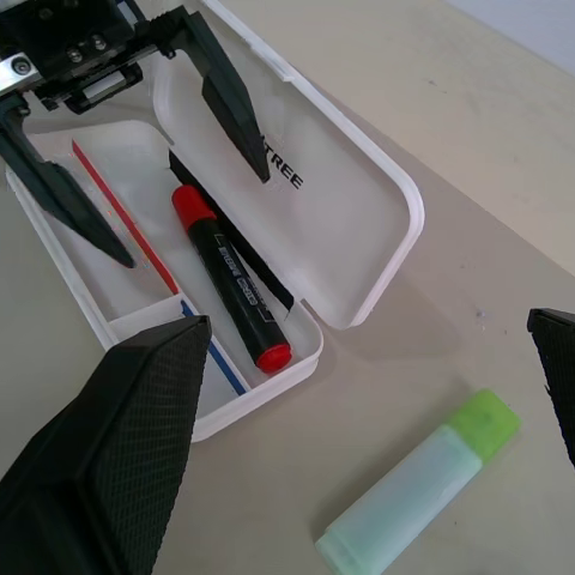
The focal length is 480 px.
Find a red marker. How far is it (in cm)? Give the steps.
Pixel: (231, 276)
Edges: (215, 286), (245, 271)
Size in pixels = √((245 − 215)² + (286 − 271)²) = 34 px
Real size ≈ 1.6 cm
Distance = focal length × real size ÷ size in pixels = 480 × 1.6 ÷ 34 = 22.6 cm
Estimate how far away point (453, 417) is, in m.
0.212
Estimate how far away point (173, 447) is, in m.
0.080
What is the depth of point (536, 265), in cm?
31.5
